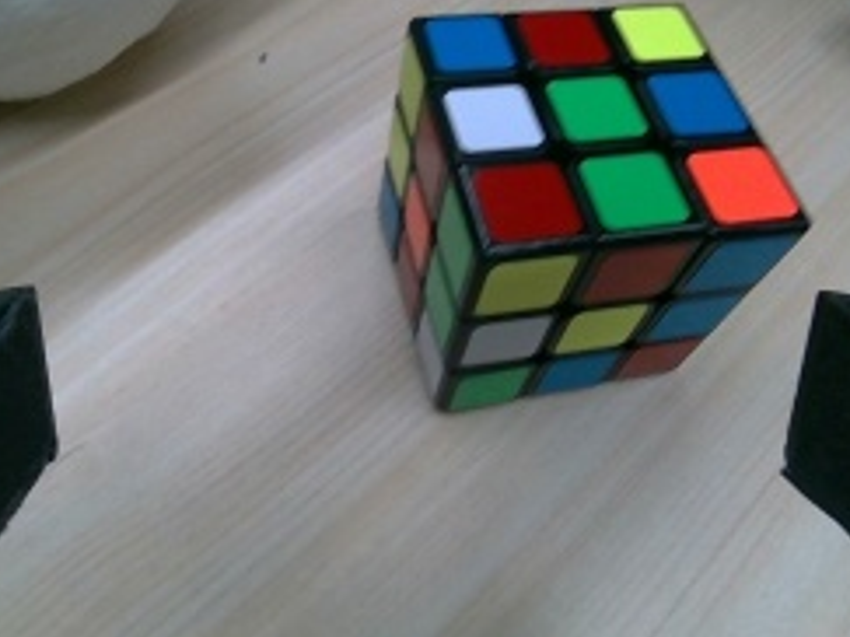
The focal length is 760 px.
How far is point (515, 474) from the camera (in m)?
0.15
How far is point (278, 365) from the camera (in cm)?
16.6
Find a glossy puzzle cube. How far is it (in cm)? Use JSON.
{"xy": [592, 215], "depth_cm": 11.8}
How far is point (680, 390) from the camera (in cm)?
16.6
